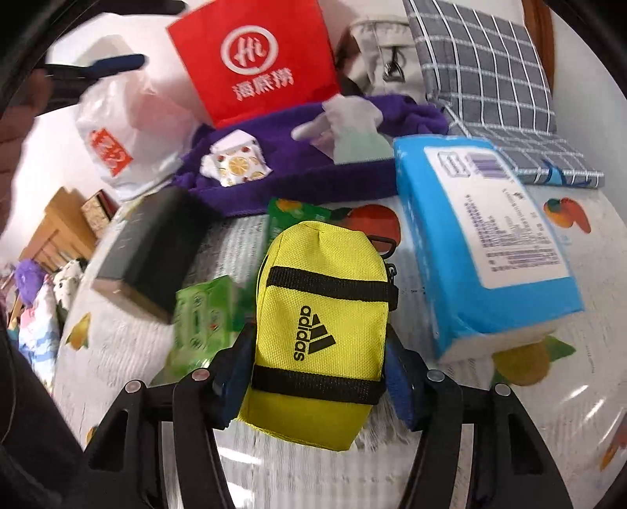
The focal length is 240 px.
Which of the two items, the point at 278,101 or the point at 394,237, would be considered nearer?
the point at 394,237

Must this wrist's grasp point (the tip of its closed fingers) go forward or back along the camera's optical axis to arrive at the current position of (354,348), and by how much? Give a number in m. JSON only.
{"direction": "back", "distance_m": 0.034}

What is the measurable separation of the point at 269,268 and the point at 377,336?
5.6 cm

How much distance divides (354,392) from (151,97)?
1.561 feet

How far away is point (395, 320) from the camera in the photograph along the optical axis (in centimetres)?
14.7

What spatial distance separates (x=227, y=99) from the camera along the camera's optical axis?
0.307 meters

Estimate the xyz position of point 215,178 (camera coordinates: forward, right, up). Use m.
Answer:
(0.287, -0.138, 0.118)

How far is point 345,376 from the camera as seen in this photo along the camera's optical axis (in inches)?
3.53

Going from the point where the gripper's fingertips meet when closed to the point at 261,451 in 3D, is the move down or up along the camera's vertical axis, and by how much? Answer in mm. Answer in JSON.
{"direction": "down", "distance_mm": 77}

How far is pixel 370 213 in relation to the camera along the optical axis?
0.669ft

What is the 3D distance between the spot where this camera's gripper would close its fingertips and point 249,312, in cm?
6.1

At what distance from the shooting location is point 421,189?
127mm

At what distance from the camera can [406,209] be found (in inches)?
6.98

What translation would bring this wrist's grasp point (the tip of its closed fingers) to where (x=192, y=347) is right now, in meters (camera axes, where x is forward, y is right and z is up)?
(0.006, -0.083, -0.016)

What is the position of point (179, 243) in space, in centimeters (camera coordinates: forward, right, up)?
(19.9, -13.0, 2.2)

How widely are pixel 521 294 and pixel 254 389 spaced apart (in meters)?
0.123

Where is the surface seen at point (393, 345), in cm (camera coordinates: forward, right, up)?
(9.3, 3.1, -3.3)

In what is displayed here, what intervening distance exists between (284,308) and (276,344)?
0.051ft

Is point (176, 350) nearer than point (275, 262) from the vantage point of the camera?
No

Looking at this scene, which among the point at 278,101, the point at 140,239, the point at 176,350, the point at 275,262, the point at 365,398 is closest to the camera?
the point at 365,398

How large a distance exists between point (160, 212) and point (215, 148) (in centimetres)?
17.5

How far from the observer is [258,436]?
0.392 feet

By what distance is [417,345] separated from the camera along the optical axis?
0.134 metres

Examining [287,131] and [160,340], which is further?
[287,131]

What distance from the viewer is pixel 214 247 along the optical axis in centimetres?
22.5

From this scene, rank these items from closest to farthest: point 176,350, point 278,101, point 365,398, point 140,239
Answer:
point 365,398 → point 176,350 → point 140,239 → point 278,101

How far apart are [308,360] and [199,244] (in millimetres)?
191
